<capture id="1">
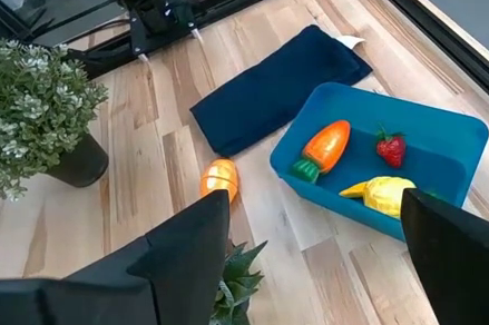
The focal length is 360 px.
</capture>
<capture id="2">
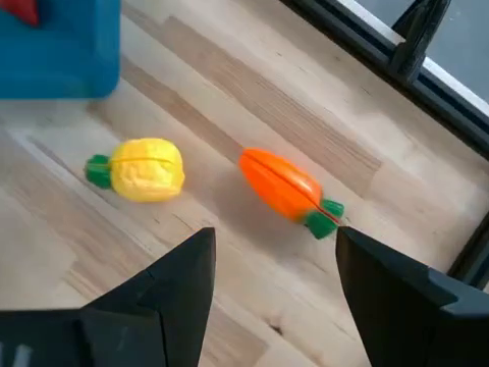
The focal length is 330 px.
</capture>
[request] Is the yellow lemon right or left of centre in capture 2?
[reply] left
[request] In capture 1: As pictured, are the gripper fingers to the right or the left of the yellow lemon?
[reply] left
